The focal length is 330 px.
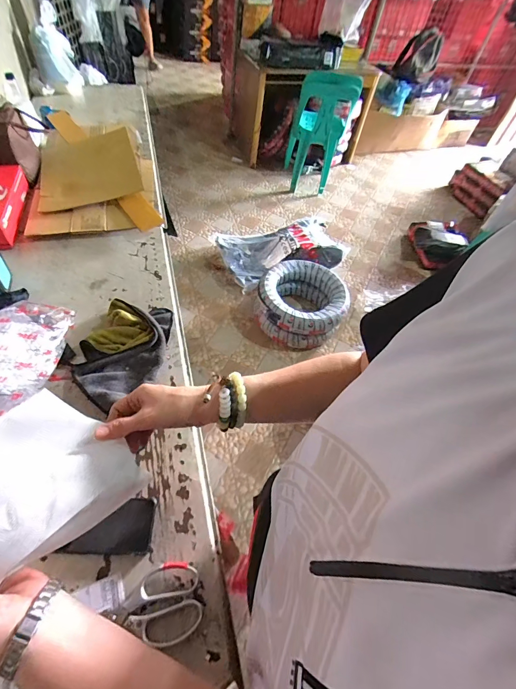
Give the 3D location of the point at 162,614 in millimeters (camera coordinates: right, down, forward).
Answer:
(-135, 371, 481)

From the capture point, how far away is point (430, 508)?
0.168 metres

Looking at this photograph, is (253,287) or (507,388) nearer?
(507,388)

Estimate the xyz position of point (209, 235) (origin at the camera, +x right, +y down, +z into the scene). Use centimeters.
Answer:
(-34.8, -78.2, 224.6)

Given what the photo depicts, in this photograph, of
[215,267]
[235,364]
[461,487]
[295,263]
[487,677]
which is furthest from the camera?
[215,267]

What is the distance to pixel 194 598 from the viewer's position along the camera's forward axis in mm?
495

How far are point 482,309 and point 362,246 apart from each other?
2.519 metres

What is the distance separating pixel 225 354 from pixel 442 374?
1.520 metres

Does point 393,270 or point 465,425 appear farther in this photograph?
point 393,270

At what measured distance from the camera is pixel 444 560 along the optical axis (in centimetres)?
15.5

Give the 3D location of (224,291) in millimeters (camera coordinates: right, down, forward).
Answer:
(-214, -334, 1971)

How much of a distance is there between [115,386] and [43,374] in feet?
0.444

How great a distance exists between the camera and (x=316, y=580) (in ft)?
0.660

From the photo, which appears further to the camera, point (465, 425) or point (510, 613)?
point (465, 425)

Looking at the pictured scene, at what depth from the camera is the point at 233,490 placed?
1340 mm

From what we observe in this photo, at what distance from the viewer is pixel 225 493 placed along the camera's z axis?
1331 mm

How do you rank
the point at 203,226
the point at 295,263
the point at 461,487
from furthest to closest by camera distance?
the point at 203,226 → the point at 295,263 → the point at 461,487

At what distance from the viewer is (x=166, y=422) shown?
369 millimetres

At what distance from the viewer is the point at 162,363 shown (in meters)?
0.692

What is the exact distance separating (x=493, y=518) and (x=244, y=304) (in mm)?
1811

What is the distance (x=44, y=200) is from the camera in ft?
3.138

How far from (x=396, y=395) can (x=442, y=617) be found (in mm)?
107

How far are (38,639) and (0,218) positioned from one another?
0.945m
